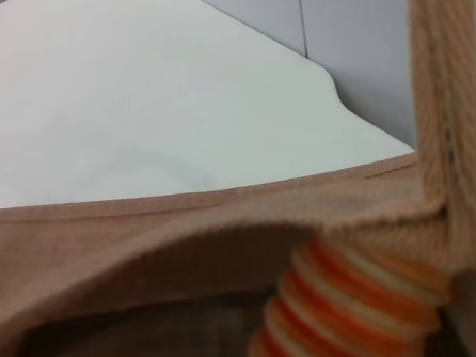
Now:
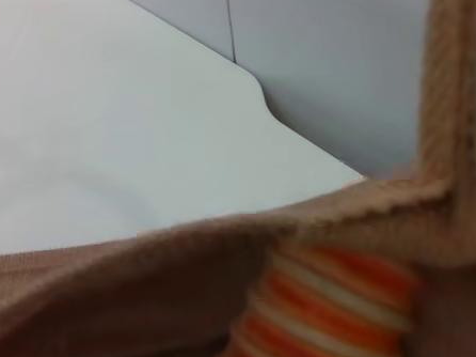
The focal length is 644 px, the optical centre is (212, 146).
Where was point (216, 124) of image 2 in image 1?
[289, 116]
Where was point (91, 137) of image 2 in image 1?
[172, 131]
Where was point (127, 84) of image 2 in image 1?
[204, 82]
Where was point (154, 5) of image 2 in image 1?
[227, 6]
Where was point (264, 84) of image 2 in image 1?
[336, 77]
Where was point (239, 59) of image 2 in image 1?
[311, 54]
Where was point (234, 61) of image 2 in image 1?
[306, 56]
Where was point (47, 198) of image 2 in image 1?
[135, 187]
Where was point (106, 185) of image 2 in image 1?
[188, 175]
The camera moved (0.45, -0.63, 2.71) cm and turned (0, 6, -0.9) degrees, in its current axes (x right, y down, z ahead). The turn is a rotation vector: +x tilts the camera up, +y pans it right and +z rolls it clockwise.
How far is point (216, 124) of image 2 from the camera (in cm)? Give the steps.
Match in image 1: (289, 116)
Lens distortion: small
With the camera's turn undone = (289, 116) rotated by (0, -6, 0.9) degrees = (222, 117)
Disparity in y = 117 - 124 = -7 px, too small to triangulate
Depth: about 45.1 cm
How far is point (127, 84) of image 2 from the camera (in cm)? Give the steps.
Match in image 1: (204, 82)
Lens distortion: small
With the camera's turn undone = (204, 82) rotated by (0, -6, 0.9) degrees = (137, 81)
Disparity in x = 137 - 127 = 10 px
Pixels from centre = 137 - 212 = -75 px
Depth = (focal length * move right - pixels from centre * move ahead) / disparity = (644 * 0.45 - (-75) * 2.71) / 10 = (289.8 - (-203.25)) / 10 = 493.05 / 10 = 49.3 cm
